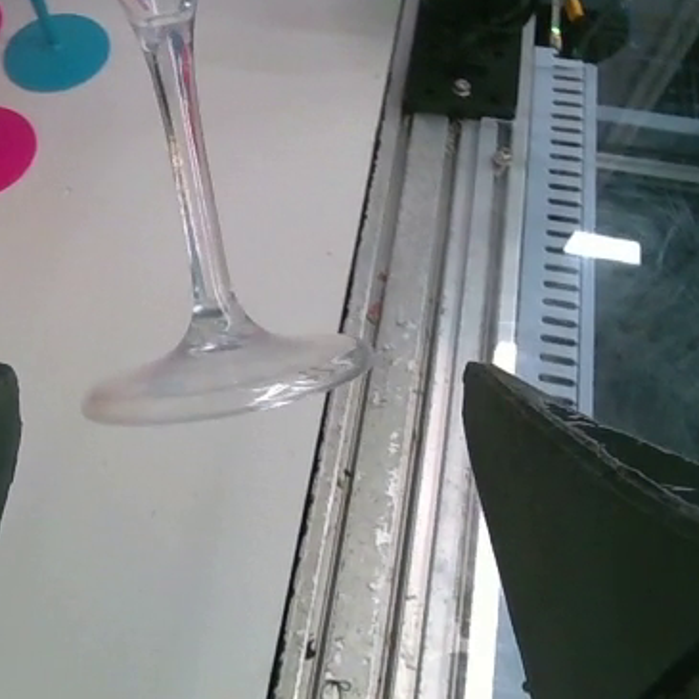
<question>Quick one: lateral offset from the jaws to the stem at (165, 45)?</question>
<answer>Left by 0.017 metres</answer>
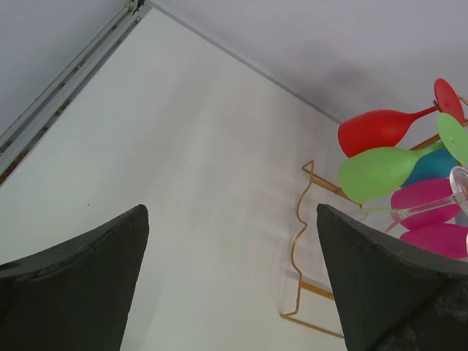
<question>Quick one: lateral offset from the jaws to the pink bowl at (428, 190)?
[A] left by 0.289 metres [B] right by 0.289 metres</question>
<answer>[B] right by 0.289 metres</answer>
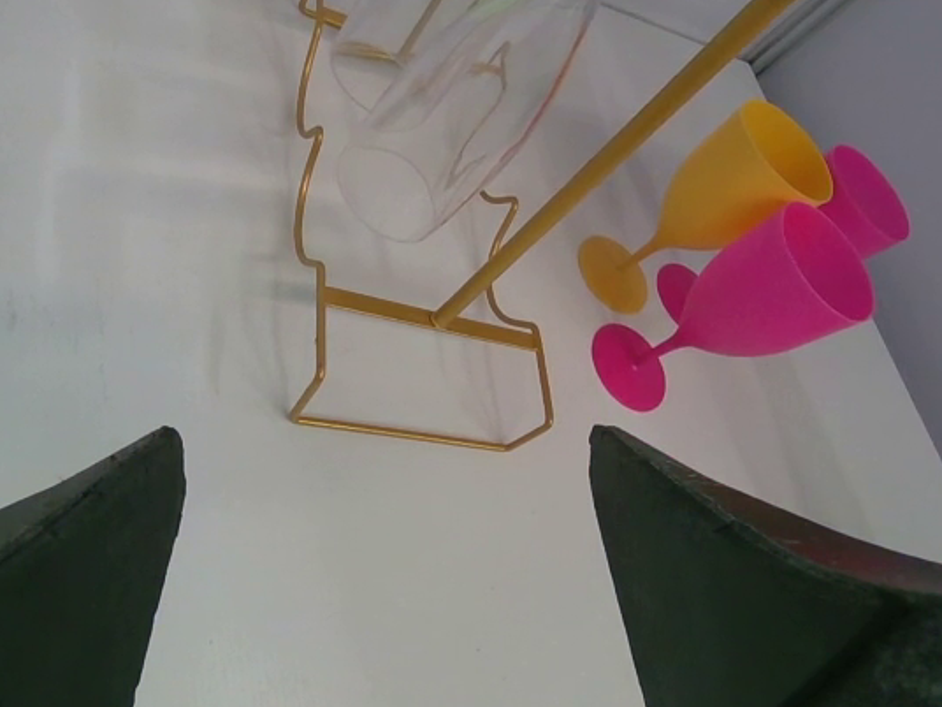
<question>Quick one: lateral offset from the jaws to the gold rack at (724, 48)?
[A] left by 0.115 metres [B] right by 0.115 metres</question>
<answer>[B] right by 0.115 metres</answer>
